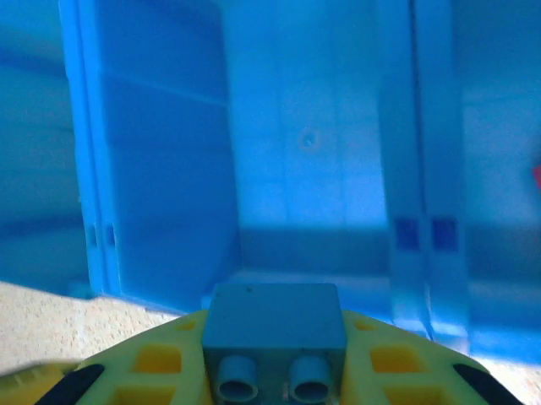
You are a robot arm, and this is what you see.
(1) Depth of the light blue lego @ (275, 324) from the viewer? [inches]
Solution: 3.0 inches
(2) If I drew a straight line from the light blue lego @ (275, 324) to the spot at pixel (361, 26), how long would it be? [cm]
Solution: 19.8 centimeters
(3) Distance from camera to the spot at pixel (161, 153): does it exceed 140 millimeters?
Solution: Yes
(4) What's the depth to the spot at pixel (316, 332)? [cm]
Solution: 7.4 centimeters
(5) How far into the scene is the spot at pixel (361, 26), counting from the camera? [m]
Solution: 0.205 meters
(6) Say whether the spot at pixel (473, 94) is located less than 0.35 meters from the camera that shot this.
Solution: Yes
